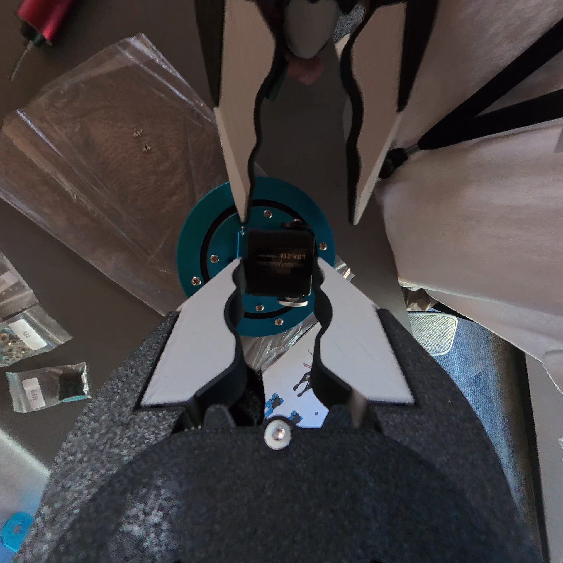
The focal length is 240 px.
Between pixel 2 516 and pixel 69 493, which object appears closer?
pixel 69 493

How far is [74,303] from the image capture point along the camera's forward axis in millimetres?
215

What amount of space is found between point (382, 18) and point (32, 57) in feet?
0.808

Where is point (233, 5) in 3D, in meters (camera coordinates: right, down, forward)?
(-0.021, -0.119, 0.102)

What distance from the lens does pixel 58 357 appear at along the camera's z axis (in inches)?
8.65

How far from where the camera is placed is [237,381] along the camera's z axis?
0.236 feet

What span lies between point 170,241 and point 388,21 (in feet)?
0.691

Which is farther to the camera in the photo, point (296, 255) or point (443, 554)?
point (296, 255)

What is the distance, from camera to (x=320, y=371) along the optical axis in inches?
2.86

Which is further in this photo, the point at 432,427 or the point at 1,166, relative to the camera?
the point at 1,166

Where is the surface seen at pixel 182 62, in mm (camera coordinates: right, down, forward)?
(-84, -187, 202)

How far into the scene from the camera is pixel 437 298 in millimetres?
289

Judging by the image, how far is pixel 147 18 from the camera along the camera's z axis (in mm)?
190

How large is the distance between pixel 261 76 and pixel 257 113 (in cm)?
1.6

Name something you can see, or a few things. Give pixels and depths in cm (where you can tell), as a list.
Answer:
- black servo (279, 262): 14.1 cm
- clear plastic bag (106, 152)
- red screwdriver (42, 21): 16.4 cm

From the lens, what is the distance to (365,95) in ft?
0.389

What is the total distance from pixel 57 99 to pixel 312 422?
0.416 metres

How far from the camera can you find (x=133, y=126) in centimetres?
20.1
